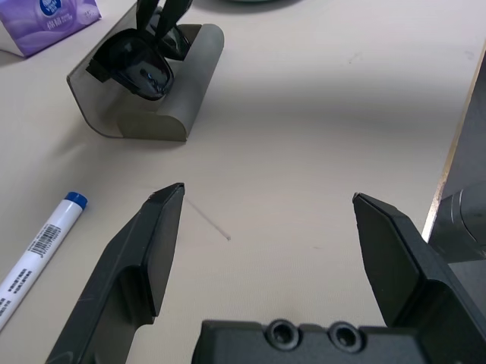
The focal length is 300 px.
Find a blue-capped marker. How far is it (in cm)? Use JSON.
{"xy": [23, 276], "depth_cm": 17.6}
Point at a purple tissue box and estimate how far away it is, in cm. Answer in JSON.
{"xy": [33, 24], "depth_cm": 34.5}
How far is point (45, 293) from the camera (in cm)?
18.3
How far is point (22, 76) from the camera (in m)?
0.336
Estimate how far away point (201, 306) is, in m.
0.172
